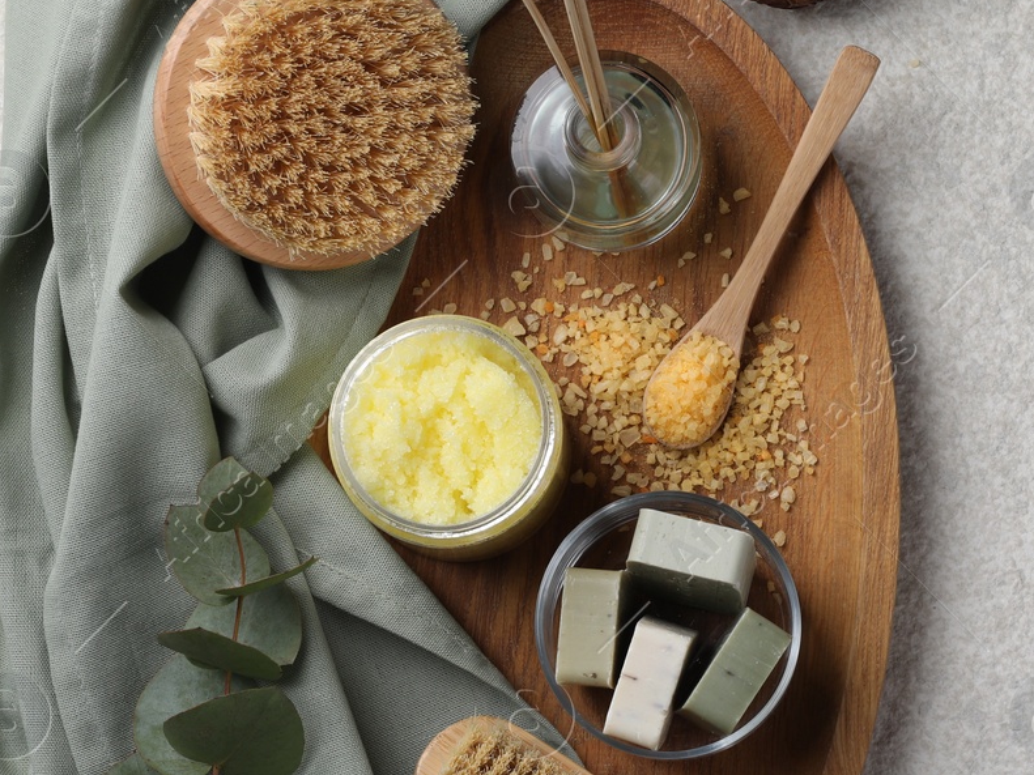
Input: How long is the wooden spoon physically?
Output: 14.7cm
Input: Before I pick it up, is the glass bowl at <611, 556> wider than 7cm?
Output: Yes
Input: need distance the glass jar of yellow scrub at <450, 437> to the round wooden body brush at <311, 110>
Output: 11.3cm
